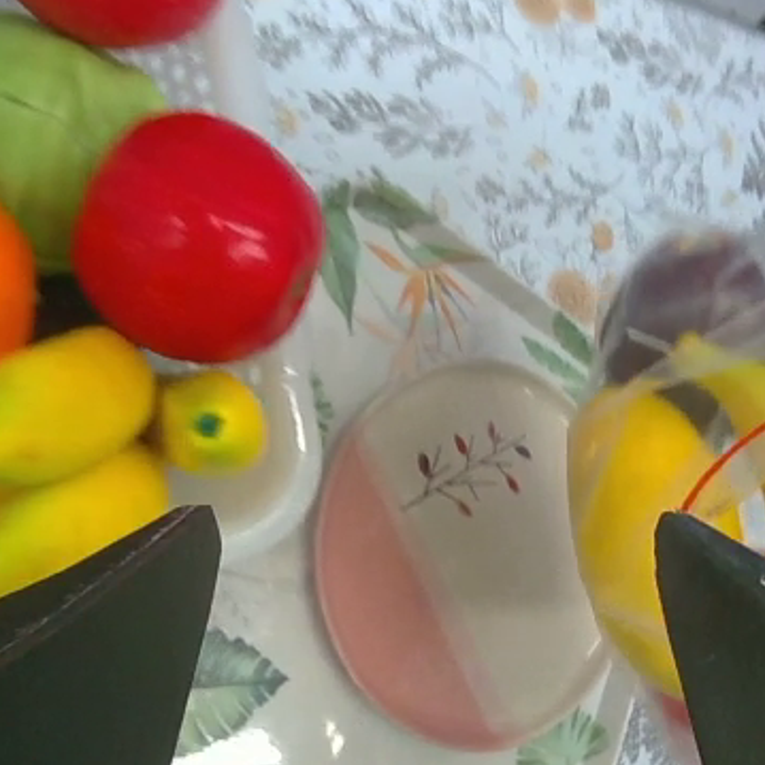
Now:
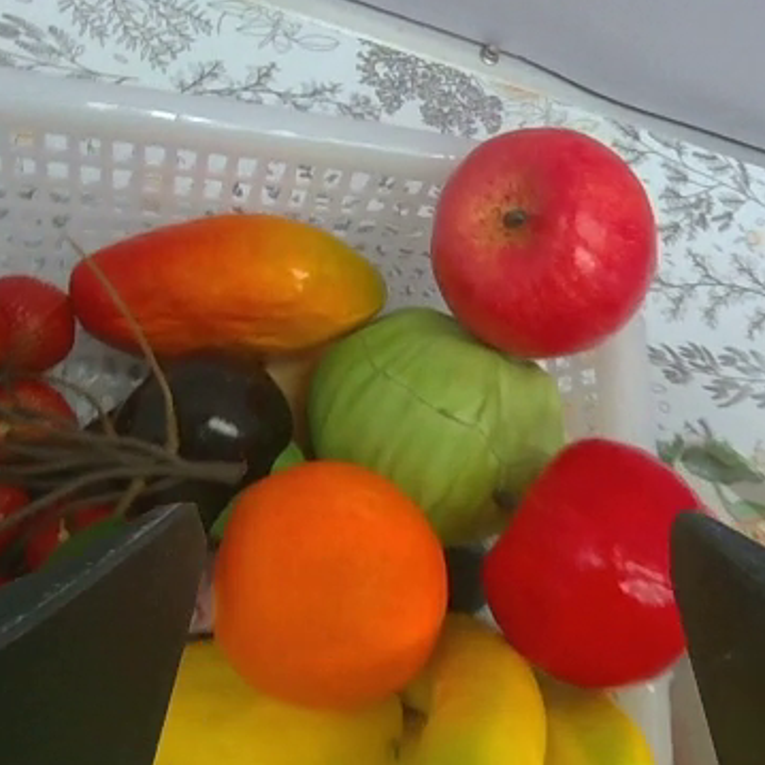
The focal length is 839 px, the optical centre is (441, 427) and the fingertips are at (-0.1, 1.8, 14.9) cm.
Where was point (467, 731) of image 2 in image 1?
[7, 363]
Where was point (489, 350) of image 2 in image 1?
[66, 39]
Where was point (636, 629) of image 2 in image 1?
[233, 288]
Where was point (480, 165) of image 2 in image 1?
out of view
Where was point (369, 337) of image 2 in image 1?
out of view
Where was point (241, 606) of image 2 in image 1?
out of view
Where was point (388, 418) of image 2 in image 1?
out of view
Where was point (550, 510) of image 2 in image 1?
[126, 178]
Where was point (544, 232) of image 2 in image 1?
out of view
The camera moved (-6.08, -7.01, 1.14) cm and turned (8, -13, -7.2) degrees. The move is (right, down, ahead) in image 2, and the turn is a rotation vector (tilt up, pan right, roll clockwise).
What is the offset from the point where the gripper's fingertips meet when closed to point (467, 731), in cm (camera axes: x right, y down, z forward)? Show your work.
Match in image 1: (7, 363)
Lens distortion: small
With the camera's turn undone = (7, 363) rotated by (-8, 13, 7.2) degrees = (231, 443)
Shift in y = 443 − 731 = -288 px
Pixels from centre = 443 − 427 = 16 px
Depth = (focal length × move down − pixels from centre × move ahead) / shift = (839 × (-7.01) − 16 × 1.14) / (-288) = (-5881.39 − 18.24) / (-288) = -5899.63 / (-288) = 20.5 cm
Right of the camera = (x − centre x) × depth / focal length = (467 − 441) × 20.5 / 839 = 0.6 cm
Down from the camera = (y − centre y) × depth / focal length = (731 − 427) × 20.5 / 839 = 7.4 cm
From the fingertips = (right, down, depth) − fingertips = (0.6, 7.4, 20.5) − (-0.1, 1.8, 14.9) = (0.7, 5.6, 5.6) cm
Would closing now pinch that exact spot? no
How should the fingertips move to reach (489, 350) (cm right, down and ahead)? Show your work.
Match in image 1: (66, 39)
Lens distortion: small
With the camera's turn undone = (66, 39) rotated by (-8, 13, 7.2) degrees = (327, 165)
Shift in y = 165 − 350 = -185 px
Pixels from centre = 165 − 427 = -262 px
Depth = (focal length × move down − pixels from centre × move ahead) / shift = (839 × (-7.01) − (-262) × 1.14) / (-185) = (-5881.39 − (-298.68)) / (-185) = -5582.71 / (-185) = 30.2 cm
Right of the camera = (x − centre x) × depth / focal length = (489 − 441) × 30.2 / 839 = 1.7 cm
Down from the camera = (y − centre y) × depth / focal length = (350 − 427) × 30.2 / 839 = -2.8 cm
From the fingertips = (right, down, depth) − fingertips = (1.7, -2.8, 30.2) − (-0.1, 1.8, 14.9) = (1.8, -4.6, 15.3) cm
Would closing now pinch that exact spot? no
